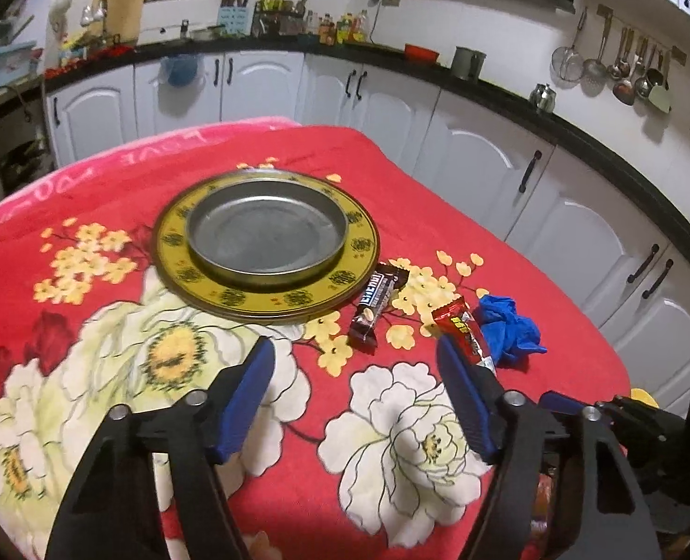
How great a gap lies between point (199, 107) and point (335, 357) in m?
1.341

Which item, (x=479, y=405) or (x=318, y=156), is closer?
(x=479, y=405)

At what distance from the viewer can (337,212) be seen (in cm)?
25.7

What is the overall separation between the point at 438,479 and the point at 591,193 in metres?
0.723

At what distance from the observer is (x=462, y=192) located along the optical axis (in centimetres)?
80.4

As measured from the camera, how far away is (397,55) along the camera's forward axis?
821 millimetres

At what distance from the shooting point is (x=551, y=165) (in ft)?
1.795

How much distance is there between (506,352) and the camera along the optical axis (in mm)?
187

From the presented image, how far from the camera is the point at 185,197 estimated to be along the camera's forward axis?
0.236m

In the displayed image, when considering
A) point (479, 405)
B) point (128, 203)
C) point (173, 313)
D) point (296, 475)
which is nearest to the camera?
point (479, 405)

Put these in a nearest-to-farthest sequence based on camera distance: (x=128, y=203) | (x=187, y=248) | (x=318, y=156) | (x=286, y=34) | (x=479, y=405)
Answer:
(x=479, y=405) → (x=187, y=248) → (x=128, y=203) → (x=318, y=156) → (x=286, y=34)

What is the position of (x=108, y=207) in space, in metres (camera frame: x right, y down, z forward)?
(-0.243, -0.072, 0.214)

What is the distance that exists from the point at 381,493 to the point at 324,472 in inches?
1.28

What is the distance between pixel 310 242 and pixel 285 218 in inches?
1.62

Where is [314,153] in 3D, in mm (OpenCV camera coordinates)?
(-42, -167, 354)

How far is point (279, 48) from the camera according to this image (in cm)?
101.7

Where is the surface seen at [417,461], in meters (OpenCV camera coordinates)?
(0.041, 0.104, 0.138)

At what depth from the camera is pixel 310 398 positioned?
15.3cm

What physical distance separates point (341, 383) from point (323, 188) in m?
0.208

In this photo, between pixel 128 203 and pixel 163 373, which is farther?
pixel 128 203

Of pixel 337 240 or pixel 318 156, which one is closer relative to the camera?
pixel 337 240

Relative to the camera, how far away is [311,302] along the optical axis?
191mm

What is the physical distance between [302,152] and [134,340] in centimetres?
30.4
